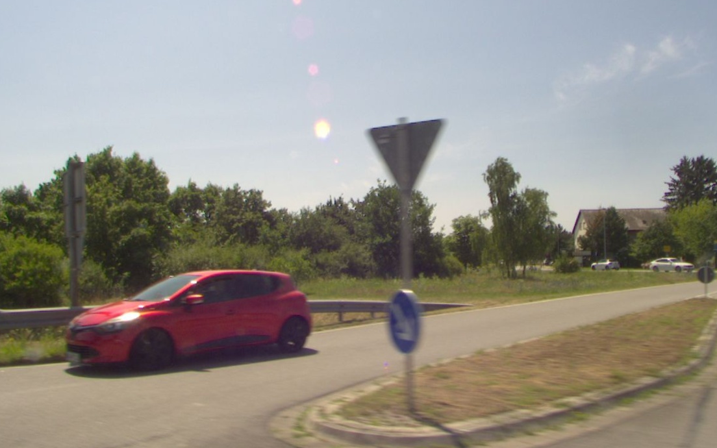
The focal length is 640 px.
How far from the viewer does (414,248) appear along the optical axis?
57.5m

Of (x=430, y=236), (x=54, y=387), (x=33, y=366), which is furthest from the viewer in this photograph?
(x=430, y=236)

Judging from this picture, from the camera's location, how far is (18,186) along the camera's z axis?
46.0 meters

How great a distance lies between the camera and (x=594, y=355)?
9.59m

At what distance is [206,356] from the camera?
10552mm

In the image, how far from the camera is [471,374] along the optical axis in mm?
7887

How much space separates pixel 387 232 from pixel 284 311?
46019 millimetres

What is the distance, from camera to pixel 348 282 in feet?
144

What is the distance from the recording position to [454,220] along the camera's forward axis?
68.5m

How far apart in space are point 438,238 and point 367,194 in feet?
37.3

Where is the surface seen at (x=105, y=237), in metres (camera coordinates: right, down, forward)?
(-15.16, 0.80, 38.14)

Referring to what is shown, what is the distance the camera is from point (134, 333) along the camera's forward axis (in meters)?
8.93

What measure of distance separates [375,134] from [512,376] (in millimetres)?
3454

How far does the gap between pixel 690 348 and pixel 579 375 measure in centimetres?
382

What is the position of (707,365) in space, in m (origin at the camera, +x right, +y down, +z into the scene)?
(5.18, 2.02, 9.40)

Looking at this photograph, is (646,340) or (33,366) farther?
(646,340)

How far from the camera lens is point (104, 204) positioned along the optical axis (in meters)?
37.5

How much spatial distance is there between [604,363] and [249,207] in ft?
173

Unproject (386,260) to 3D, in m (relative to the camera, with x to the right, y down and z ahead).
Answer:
(2.59, 3.23, 57.62)

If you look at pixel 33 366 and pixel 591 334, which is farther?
pixel 591 334

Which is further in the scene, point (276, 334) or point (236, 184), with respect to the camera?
point (236, 184)

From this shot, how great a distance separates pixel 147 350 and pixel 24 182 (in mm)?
42791

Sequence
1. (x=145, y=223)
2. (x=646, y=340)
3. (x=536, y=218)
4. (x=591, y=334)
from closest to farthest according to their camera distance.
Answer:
(x=646, y=340), (x=591, y=334), (x=145, y=223), (x=536, y=218)
